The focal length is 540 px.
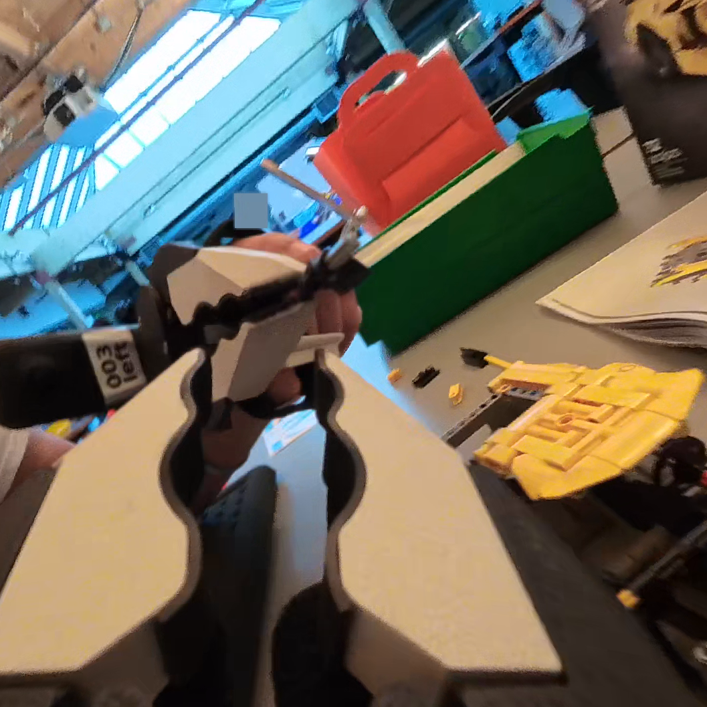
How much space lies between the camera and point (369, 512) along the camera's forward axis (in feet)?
0.27

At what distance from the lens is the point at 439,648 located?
0.06 m

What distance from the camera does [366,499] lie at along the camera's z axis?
0.09m

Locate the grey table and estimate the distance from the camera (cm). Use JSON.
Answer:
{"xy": [532, 346], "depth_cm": 45.5}

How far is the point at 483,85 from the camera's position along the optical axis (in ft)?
16.06

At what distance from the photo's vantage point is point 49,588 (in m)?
0.06

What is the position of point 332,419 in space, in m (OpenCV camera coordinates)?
(-0.005, 0.014, 0.107)

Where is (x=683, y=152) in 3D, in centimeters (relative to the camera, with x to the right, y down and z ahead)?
(27.7, -16.7, 54.9)

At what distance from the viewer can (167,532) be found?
0.07 m

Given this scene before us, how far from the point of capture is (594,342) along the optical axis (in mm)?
406

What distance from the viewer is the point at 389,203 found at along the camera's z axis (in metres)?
1.15
